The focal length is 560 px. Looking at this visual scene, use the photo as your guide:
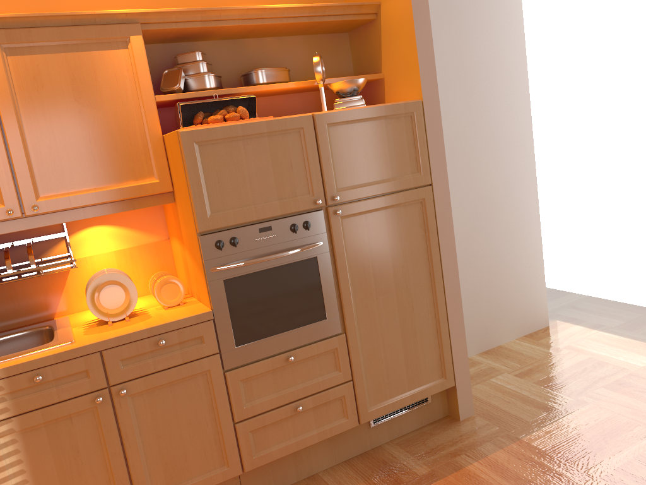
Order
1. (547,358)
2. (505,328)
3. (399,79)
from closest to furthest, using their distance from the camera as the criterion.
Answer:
(399,79) → (547,358) → (505,328)

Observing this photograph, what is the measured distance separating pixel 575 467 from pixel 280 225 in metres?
1.68

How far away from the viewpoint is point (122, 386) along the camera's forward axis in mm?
2184

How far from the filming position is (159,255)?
9.15ft

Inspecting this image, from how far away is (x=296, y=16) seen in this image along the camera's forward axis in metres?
2.69

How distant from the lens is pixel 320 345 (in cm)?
257

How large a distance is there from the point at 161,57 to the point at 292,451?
1962 millimetres

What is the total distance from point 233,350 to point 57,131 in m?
1.15

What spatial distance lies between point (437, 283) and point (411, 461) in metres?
0.88

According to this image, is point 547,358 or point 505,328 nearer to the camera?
point 547,358

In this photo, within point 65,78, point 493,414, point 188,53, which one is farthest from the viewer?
point 493,414

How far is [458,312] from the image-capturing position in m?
2.93

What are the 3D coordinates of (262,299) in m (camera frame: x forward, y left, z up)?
(2.43, 0.26, -0.25)

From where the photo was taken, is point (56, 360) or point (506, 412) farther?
point (506, 412)

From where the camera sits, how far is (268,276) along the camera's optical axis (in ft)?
7.97

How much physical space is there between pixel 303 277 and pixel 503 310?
1956 mm

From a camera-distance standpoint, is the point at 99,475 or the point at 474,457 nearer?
the point at 99,475

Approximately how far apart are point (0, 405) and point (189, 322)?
28.2 inches

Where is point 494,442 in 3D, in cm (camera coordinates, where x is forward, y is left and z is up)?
(276, -85, -99)

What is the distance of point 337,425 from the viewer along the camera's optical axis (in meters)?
2.65

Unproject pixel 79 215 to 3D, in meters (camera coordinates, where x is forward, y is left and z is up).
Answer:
(2.34, 1.02, 0.11)

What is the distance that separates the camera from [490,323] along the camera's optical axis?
12.6ft

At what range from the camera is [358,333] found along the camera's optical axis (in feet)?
8.75
